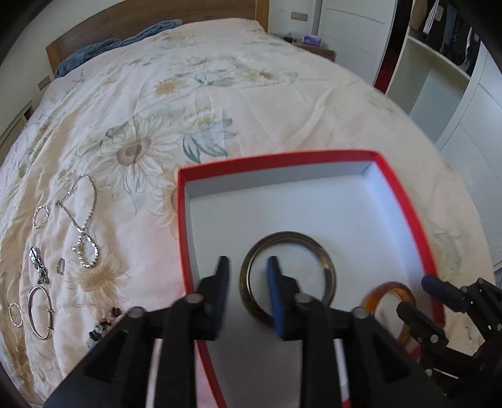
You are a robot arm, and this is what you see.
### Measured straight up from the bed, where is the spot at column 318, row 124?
0 millimetres

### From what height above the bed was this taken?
137 millimetres

